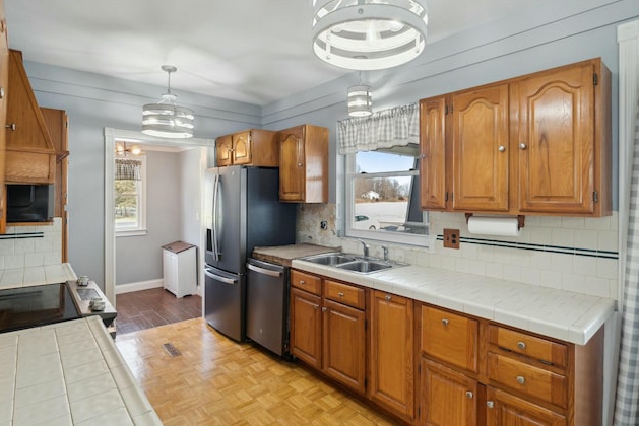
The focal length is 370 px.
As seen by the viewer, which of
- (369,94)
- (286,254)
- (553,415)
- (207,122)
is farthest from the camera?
(207,122)

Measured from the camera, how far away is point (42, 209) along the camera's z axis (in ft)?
7.90

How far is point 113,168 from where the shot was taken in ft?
11.9

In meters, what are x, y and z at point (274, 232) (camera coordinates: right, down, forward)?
(-0.46, 0.20, 3.80)

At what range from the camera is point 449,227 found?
8.75ft

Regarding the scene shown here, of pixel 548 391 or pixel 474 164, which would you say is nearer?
pixel 548 391

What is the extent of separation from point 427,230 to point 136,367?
267 centimetres

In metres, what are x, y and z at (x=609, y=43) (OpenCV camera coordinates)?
(1.56, -0.91, 1.97)

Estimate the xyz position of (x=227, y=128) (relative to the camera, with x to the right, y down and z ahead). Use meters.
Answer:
(-1.10, -1.01, 4.38)

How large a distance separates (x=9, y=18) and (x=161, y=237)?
3850 millimetres

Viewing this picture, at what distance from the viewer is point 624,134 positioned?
187 cm

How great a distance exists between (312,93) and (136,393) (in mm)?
3412

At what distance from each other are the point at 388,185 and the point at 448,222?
0.76 metres

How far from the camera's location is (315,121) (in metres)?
3.87

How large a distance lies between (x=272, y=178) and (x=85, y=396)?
9.44ft

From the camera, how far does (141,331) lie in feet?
12.9

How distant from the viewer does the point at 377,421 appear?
238 cm

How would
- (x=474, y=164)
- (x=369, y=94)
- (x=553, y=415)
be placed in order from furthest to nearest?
(x=369, y=94) → (x=474, y=164) → (x=553, y=415)

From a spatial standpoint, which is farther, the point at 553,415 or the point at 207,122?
the point at 207,122

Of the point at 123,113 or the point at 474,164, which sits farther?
the point at 123,113

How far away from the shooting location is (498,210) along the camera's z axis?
2.12m

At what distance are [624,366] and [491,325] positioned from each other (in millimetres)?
682

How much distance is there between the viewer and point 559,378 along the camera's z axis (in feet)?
5.18
